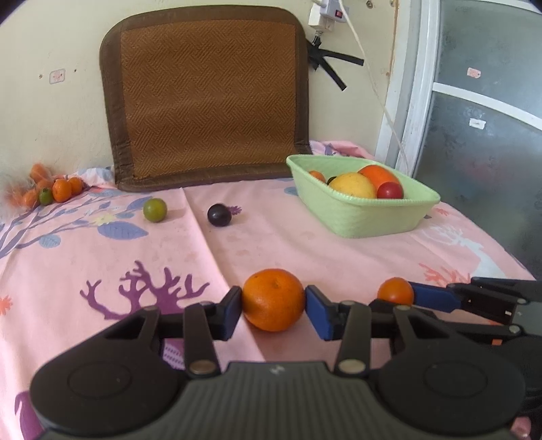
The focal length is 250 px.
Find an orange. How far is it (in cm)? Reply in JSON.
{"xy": [273, 295], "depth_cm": 13.6}
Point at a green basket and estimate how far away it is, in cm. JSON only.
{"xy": [351, 217], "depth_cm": 24.1}
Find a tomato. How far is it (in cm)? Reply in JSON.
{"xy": [398, 290], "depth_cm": 16.3}
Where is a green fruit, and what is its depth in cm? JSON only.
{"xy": [155, 208], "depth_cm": 24.6}
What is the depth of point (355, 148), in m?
0.54
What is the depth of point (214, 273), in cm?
19.1
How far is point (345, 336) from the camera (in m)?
0.08
